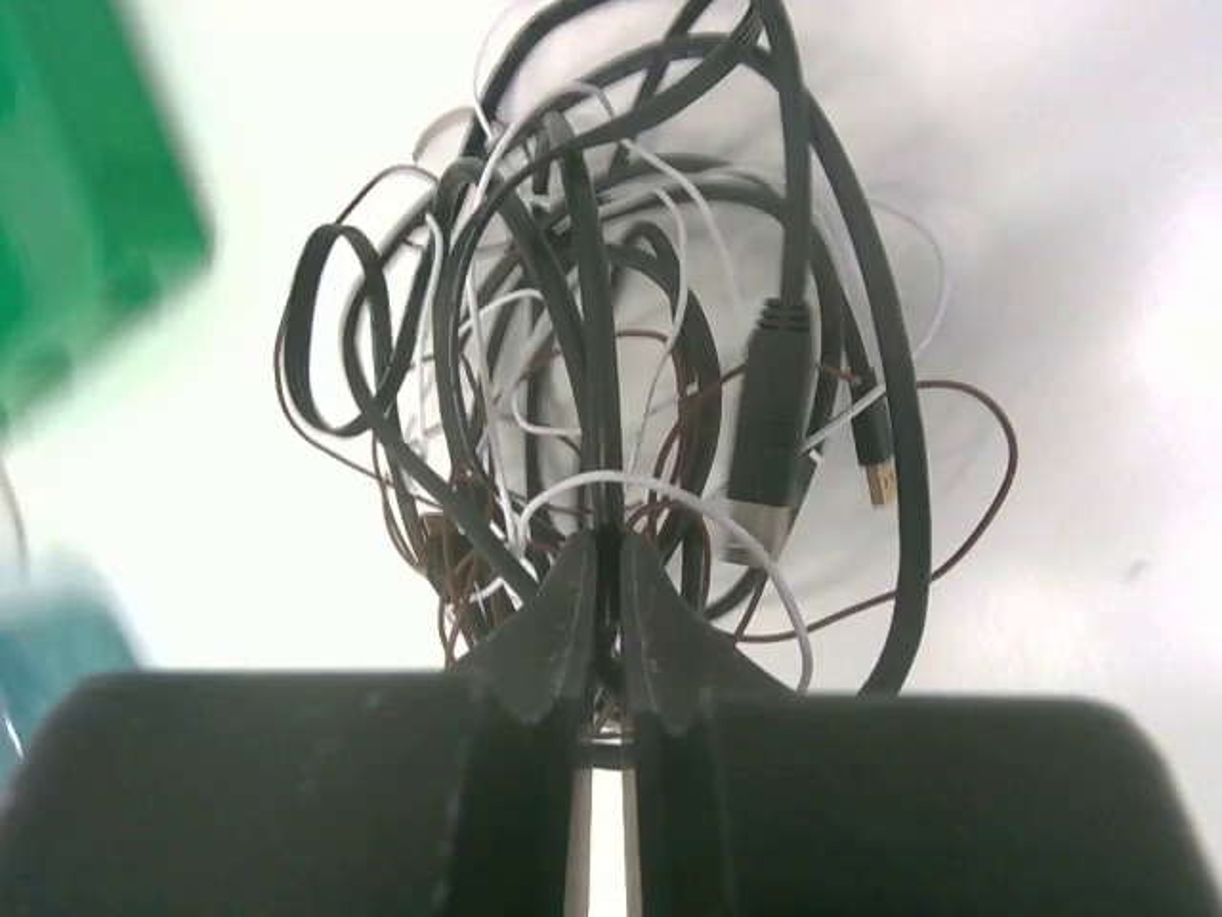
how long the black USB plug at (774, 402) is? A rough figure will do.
Approx. 6 cm
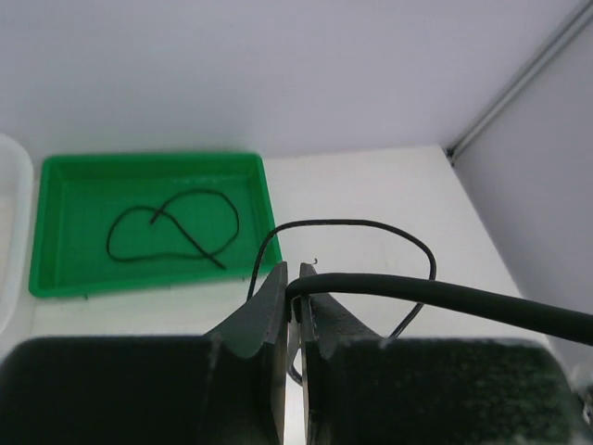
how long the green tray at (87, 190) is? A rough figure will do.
Approx. 37 cm
